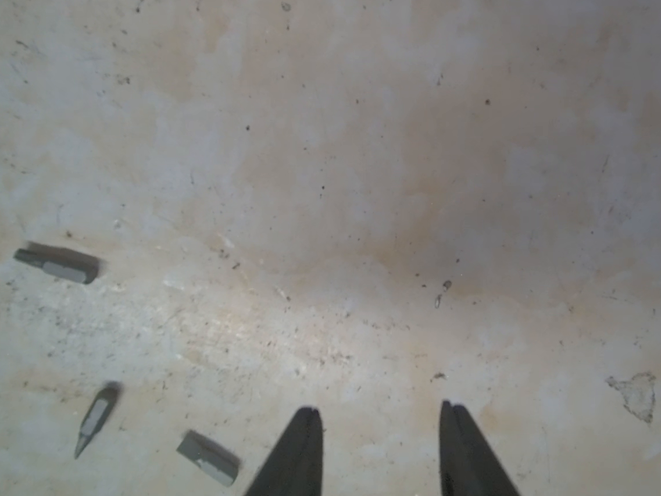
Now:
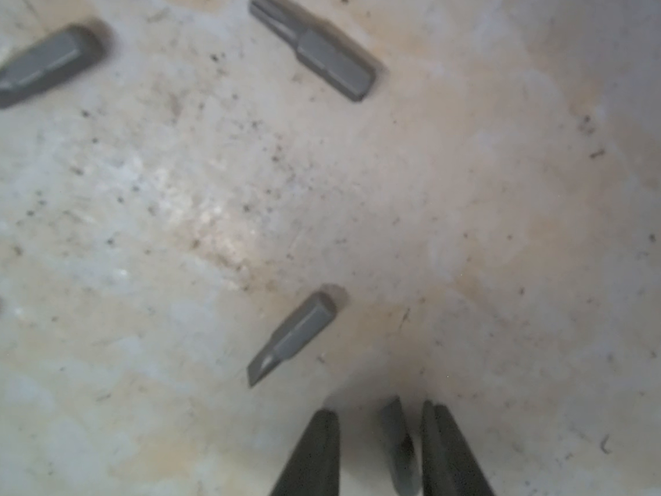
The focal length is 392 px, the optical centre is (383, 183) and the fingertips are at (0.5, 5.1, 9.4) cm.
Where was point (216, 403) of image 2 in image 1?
[65, 476]
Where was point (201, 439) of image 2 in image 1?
out of view
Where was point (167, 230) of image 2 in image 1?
[6, 381]
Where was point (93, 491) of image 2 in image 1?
out of view
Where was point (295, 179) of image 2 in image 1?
[72, 331]
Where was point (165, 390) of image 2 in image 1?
[30, 478]
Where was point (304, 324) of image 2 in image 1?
[96, 410]
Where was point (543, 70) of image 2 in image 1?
[187, 235]
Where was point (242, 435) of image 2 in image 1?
[89, 492]
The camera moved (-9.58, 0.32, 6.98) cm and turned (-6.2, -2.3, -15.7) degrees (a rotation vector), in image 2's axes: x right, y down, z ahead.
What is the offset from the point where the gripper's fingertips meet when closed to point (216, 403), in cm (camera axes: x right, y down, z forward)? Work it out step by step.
Same point in image 1: (65, 476)
Lens distortion: small
Without the rotation = (65, 476) rotated by (6.2, 2.3, 15.7) degrees = (52, 324)
Parallax in x = 52 - 216 = -164 px
Pixels from centre = 52 - 383 = -331 px
Depth = (focal length * move right - pixels from centre * move ahead) / parallax = (392 * (-9.58) - (-331) * 6.98) / (-164) = (-3755.36 - (-2310.38)) / (-164) = -1444.98 / (-164) = 8.8 cm
Right of the camera ~ -3.8 cm
Down from the camera ~ 4.6 cm
Offset = (right, down, depth) - fingertips = (-3.8, 4.6, 8.8) - (0.5, 5.1, 9.4) = (-4.3, -0.5, -0.6) cm
If I closed now, would that point be between the fingertips? maybe
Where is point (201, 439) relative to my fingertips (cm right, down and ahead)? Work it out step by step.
Same point in image 1: out of view, so can't triangulate
Estimated depth ~ 9.2 cm
Right of the camera ~ -4.3 cm
Down from the camera ~ 5.6 cm
Offset = (right, down, depth) - fingertips = (-4.3, 5.6, 9.2) - (0.5, 5.1, 9.4) = (-4.8, 0.5, -0.2) cm
If I closed now, would that point be between the fingertips? maybe
